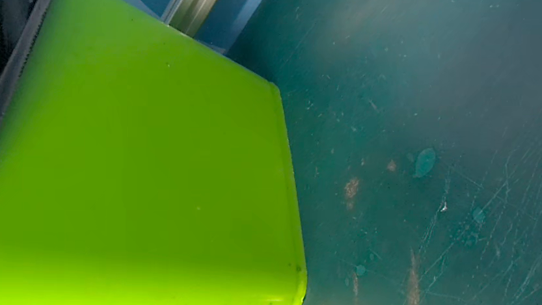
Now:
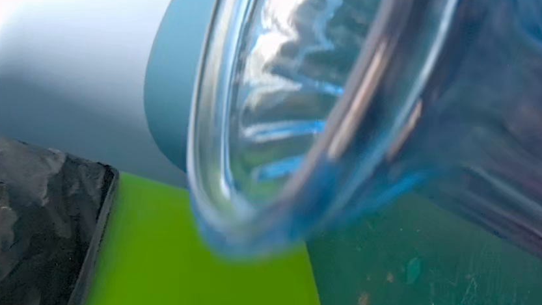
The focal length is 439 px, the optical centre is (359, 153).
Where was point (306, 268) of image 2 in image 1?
[283, 141]
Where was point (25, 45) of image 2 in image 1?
out of view
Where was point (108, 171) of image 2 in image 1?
out of view
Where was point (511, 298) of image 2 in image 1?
out of view
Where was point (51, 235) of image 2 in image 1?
out of view
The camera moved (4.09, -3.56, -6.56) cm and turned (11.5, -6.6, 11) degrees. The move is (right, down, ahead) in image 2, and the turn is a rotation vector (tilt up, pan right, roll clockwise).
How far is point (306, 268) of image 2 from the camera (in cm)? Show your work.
Match in image 1: (283, 141)
Lens distortion: small, but non-square pixels can throw off triangulation
Estimated depth ~ 47.4 cm
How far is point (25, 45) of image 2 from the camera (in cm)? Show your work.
Match in image 1: out of view, so can't triangulate
Estimated depth ~ 45.8 cm
